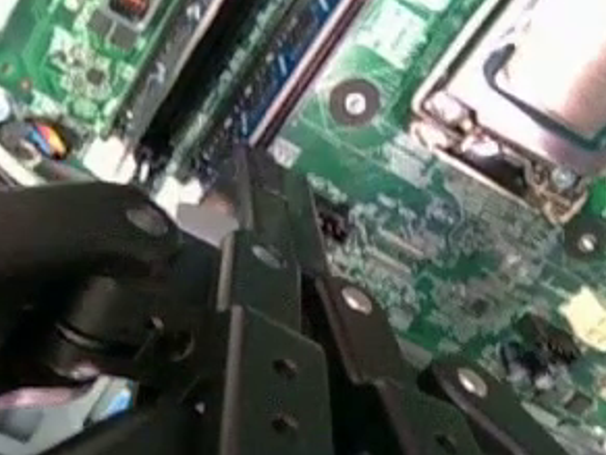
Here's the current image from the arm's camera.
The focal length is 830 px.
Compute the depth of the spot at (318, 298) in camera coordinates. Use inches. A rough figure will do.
Around 5 inches.
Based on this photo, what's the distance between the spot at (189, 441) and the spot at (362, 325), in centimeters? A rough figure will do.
Around 5 centimeters.
